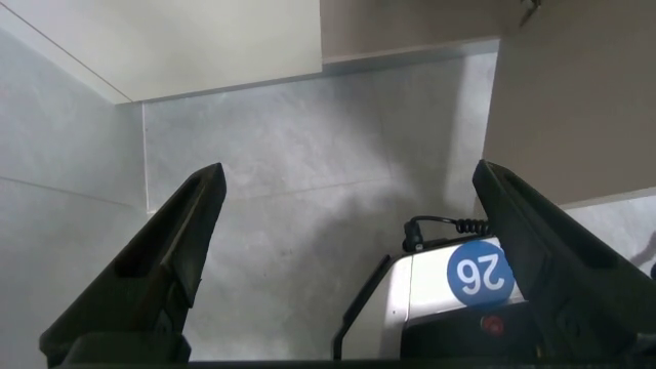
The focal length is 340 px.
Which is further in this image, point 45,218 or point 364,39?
point 364,39

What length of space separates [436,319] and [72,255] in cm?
56.1

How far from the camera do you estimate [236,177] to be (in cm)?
75.6

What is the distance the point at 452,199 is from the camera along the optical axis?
2.426 feet

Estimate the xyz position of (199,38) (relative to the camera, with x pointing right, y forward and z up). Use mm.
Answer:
(-198, 521, 241)

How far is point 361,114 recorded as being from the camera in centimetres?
77.8

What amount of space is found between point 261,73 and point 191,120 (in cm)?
24.2

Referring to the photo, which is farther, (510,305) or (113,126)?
(113,126)

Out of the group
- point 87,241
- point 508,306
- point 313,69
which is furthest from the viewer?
point 313,69

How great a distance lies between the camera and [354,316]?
1.571 feet

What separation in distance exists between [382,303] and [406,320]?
0.136 feet

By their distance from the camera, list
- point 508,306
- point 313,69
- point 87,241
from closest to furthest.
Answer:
point 508,306 → point 87,241 → point 313,69

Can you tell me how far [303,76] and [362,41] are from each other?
0.562 feet

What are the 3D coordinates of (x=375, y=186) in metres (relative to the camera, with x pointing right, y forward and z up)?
(0.113, 0.747, 0.012)

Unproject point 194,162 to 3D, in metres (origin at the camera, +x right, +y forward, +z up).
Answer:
(-0.301, 0.765, 0.066)

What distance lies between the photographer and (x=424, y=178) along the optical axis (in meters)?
0.748

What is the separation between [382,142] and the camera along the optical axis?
766mm

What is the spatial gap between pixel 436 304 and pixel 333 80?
55.1cm

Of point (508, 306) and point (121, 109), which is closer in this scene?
point (508, 306)

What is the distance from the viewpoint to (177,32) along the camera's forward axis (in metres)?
0.499

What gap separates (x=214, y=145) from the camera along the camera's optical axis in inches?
30.34

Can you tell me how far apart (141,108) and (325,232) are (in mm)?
515

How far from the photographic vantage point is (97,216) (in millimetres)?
590
